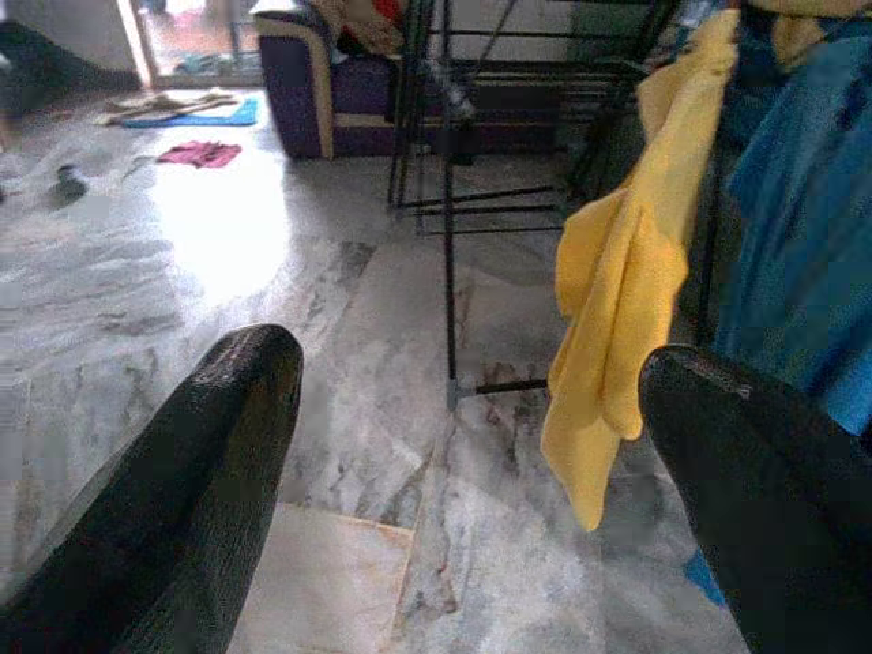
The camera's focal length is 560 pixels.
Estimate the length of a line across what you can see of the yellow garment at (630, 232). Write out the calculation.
True size ~ 42.2 cm
Edge pixels: (559, 479), (682, 58)
Size in the image = sqrt((682 - 559)**2 + (479 - 58)**2) = 439 px
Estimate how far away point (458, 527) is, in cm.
87.2
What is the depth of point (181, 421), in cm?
6.7
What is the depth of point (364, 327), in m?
1.231
